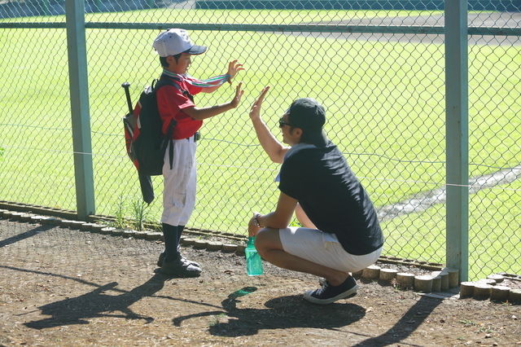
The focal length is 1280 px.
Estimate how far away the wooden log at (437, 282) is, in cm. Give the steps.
Edges: (436, 275), (436, 292)
True span ≈ 12.2 cm
Apparent span = 292 - 275 = 17 px
Distance = focal length × true span / apparent span = 1280 × 12.2 / 17 = 918.6 cm
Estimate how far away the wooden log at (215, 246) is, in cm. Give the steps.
Edges: (206, 246), (222, 246)
True span ≈ 13.6 cm
Apparent span = 222 - 206 = 16 px
Distance = focal length × true span / apparent span = 1280 × 13.6 / 16 = 1088.0 cm
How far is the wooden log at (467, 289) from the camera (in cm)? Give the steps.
Edges: (467, 281), (467, 298)
True span ≈ 11.6 cm
Apparent span = 298 - 281 = 17 px
Distance = focal length × true span / apparent span = 1280 × 11.6 / 17 = 873.4 cm
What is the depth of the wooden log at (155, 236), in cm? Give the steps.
Edges: (145, 236), (162, 236)
True span ≈ 15.0 cm
Apparent span = 162 - 145 = 17 px
Distance = focal length × true span / apparent span = 1280 × 15.0 / 17 = 1129.4 cm
